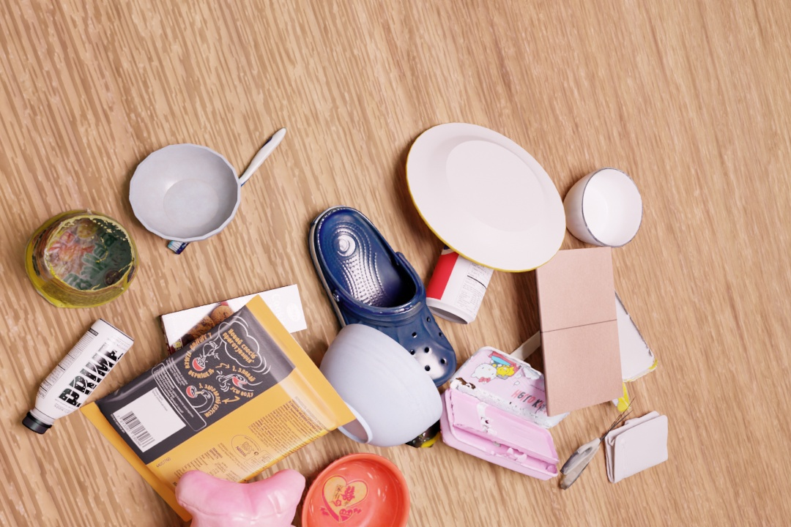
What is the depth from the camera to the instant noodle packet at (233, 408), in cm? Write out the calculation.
Edges: (134, 467), (308, 355)
Real span across the view ≈ 20.8 cm
Span in pixels = √((308 - 134)² + (467 - 355)²) = 207 px
Focal length ≈ 670 px
Depth = focal length × real span / span in pixels = 670 × 20.8 / 207 = 67.3 cm
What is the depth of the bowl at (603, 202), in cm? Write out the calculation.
Edges: (603, 168), (603, 246)
Real span across the view ≈ 11.4 cm
Span in pixels = 246 - 168 = 78 px
Depth = focal length × real span / span in pixels = 670 × 11.4 / 78 = 97.9 cm
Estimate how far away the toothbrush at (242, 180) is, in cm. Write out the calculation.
Edges: (286, 132), (171, 250)
Real span across the view ≈ 18.2 cm
Span in pixels = √((286 - 171)² + (250 - 132)²) = 165 px
Depth = focal length × real span / span in pixels = 670 × 18.2 / 165 = 73.9 cm
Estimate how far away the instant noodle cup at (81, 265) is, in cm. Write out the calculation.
Edges: (24, 260), (138, 260)
Real span across the view ≈ 10.6 cm
Span in pixels = 138 - 24 = 114 px
Depth = focal length × real span / span in pixels = 670 × 10.6 / 114 = 62.3 cm
